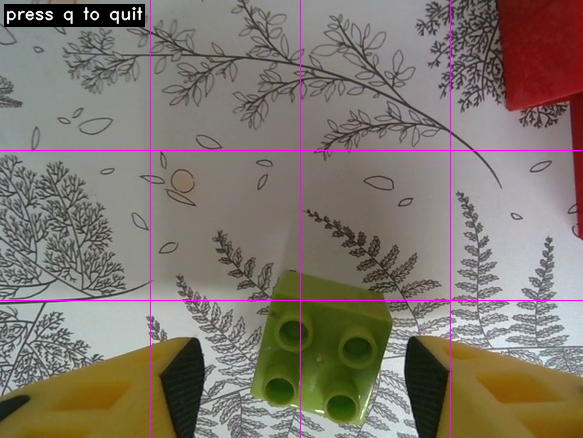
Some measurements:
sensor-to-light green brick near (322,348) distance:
9.2 centimetres
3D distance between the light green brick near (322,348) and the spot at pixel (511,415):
4.5 centimetres
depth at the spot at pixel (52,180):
11.6 centimetres
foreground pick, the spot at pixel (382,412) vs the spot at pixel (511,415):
the spot at pixel (511,415)
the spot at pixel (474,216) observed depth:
10.2 centimetres
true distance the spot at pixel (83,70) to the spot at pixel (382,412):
14.1 centimetres
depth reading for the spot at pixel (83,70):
10.9 centimetres
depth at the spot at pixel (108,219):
11.6 centimetres
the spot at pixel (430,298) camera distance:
10.7 centimetres
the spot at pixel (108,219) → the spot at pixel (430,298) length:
10.3 centimetres
